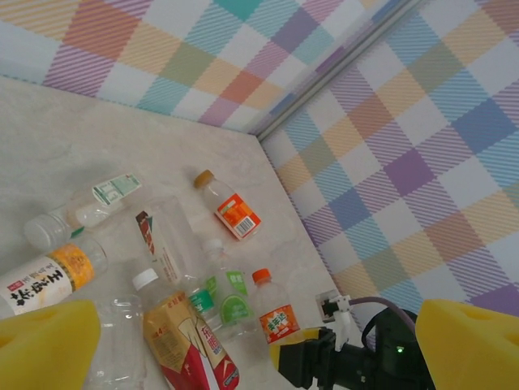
Leave the rightmost of the two items and take the other. Which one gets taken, the orange-label bottle @ [280, 324] or the white cap @ [147, 276]?
Answer: The white cap.
Measured horizontally, which side edge of the photo is a shorter distance from the white cap @ [147, 276]: left or right?
Answer: Left.
